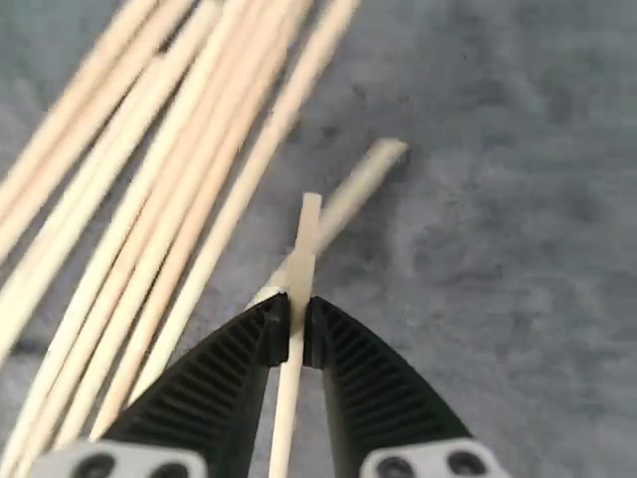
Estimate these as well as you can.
What is the depth value of the spot at pixel (566, 410), in millimeters? A rough figure will do.
Answer:
141 mm
In this picture, how far from the camera is the spot at pixel (617, 72), in millimeters? A rough figure will do.
Answer:
112 mm
What's the depth of the spot at pixel (248, 211) in this frame, in millimeters? A rough figure will do.
Answer:
128 mm
Which is closer to where the photo was taken from, the spot at pixel (199, 29) or the spot at pixel (115, 399)?
Answer:
The spot at pixel (199, 29)
distance from the spot at pixel (115, 399) to the spot at pixel (248, 211), in millimeters? A rough figure will do.
Answer:
75 mm
What's the distance between the spot at pixel (617, 72) and the spot at pixel (199, 29), in millimeters? A rough figure will do.
Answer:
104 mm
Could you estimate how far the spot at pixel (72, 110) is from the camera, in millimeters? A rough figure will do.
Answer:
121 mm
